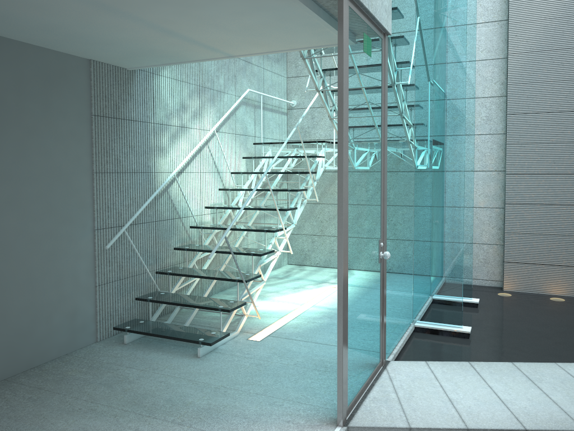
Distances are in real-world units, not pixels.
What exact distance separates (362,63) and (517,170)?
330cm

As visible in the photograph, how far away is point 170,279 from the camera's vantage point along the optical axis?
13.0 ft

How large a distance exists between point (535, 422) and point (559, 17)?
4.15 meters

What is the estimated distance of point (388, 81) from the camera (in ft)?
10.2

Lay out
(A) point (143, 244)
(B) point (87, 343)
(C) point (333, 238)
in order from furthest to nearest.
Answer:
(C) point (333, 238) > (A) point (143, 244) > (B) point (87, 343)

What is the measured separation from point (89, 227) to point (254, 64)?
9.58 ft

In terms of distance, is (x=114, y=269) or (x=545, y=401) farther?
(x=114, y=269)

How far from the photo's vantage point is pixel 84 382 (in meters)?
2.88

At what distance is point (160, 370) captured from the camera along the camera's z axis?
305cm

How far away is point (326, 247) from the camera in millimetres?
6290

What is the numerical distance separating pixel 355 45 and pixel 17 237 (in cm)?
226

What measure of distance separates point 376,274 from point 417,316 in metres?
1.28

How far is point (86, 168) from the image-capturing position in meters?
3.45

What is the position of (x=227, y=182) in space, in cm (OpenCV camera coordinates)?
(-61, -17, 515)

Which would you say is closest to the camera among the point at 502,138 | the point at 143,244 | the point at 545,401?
the point at 545,401

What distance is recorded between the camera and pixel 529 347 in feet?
11.8

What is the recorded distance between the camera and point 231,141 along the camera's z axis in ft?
17.0

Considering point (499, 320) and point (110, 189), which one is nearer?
point (110, 189)

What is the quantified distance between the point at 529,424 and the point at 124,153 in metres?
3.12

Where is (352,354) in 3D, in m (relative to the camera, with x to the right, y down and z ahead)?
(0.33, 0.79, 2.52)

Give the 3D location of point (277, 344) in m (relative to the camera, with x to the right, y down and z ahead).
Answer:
(-0.07, 1.03, 3.51)

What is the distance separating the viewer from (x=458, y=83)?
3767 millimetres

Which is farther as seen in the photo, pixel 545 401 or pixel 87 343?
pixel 87 343
